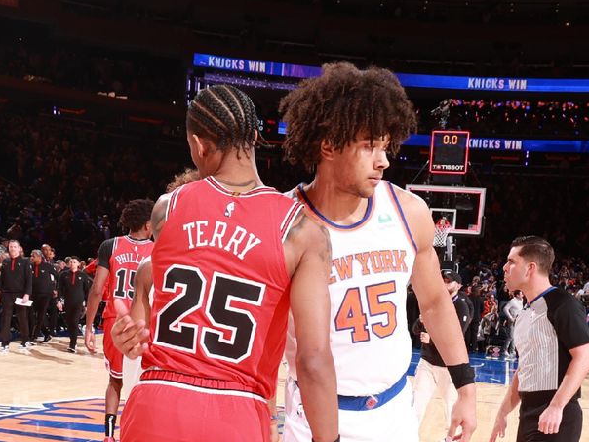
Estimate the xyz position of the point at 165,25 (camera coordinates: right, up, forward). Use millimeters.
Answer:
(-5178, 7820, 29336)

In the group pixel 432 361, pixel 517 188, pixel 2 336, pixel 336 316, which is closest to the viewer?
pixel 336 316

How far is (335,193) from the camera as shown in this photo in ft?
10.4

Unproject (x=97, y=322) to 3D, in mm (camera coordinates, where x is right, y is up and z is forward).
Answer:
(-4900, -2519, 18128)

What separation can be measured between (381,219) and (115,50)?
95.9 ft

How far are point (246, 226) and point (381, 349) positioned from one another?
1048mm

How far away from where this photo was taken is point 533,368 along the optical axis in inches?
169

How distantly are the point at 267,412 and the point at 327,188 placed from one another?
1180mm

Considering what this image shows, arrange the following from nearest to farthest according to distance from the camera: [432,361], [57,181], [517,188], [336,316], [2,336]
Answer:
[336,316] → [432,361] → [2,336] → [57,181] → [517,188]

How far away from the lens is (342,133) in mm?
3037

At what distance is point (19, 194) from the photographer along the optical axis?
21.9 meters

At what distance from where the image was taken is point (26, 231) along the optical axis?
19694 mm

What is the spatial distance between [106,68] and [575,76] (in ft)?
62.3

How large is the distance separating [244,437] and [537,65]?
3025 cm

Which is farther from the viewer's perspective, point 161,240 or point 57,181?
point 57,181

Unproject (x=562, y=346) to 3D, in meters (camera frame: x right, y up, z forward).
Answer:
(1.57, -0.74, 4.22)

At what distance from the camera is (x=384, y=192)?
3.26 meters

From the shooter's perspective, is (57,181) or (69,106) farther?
(69,106)

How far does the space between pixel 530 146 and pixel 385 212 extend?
27.9m

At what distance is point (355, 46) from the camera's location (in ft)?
100

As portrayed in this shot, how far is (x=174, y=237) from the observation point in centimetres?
235

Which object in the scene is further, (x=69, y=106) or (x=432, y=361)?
(x=69, y=106)

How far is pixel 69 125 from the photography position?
2850 cm
